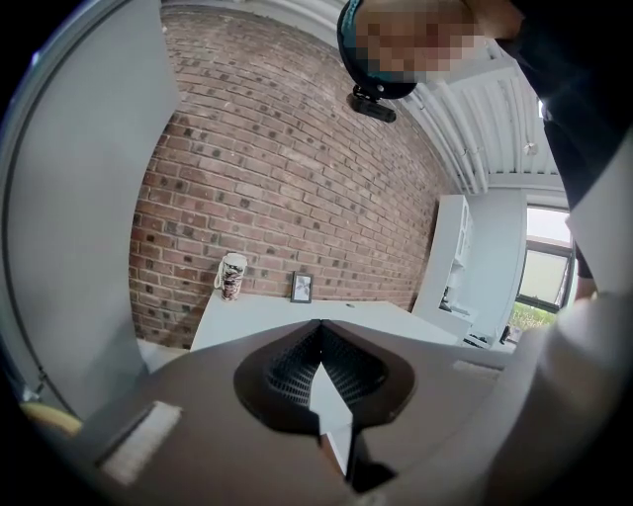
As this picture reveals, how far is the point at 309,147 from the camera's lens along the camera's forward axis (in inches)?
25.43

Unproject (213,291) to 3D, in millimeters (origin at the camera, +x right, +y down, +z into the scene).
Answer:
(-460, 179, 566)

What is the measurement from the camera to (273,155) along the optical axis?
1.911 feet

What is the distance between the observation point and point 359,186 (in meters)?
0.82

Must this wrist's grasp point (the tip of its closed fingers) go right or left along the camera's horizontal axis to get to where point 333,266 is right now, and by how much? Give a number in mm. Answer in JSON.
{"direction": "right", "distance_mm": 82}

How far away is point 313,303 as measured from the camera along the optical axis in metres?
0.74

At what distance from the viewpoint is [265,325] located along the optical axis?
1.490 ft

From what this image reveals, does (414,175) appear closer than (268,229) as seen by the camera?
No

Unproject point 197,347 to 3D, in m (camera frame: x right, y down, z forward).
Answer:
(-0.286, 0.231, 0.260)

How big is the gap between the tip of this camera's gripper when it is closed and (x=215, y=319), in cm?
45.7

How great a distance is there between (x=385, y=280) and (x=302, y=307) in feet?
2.39

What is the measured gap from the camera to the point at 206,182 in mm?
483

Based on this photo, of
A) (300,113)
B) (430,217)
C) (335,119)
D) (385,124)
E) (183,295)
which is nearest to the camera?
(183,295)

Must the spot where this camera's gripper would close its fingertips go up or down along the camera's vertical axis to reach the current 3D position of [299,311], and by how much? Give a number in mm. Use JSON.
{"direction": "down", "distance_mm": 215}

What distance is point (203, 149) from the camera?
44.6 centimetres

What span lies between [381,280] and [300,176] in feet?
2.95

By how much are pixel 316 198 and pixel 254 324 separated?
61.0 cm

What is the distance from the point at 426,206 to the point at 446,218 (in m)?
0.24

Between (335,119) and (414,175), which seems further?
(414,175)

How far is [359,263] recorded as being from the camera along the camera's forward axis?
92.4cm

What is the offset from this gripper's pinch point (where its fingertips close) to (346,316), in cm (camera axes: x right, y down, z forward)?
(13.3, 27.3, 58.2)

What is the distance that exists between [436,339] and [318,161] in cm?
109.5

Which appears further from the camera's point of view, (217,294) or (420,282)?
(420,282)

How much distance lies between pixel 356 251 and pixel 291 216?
451 millimetres

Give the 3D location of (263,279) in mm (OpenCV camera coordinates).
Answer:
(-253, 134, 666)

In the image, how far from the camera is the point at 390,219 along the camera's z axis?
0.99 metres

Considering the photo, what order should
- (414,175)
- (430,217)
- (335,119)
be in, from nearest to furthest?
1. (335,119)
2. (414,175)
3. (430,217)
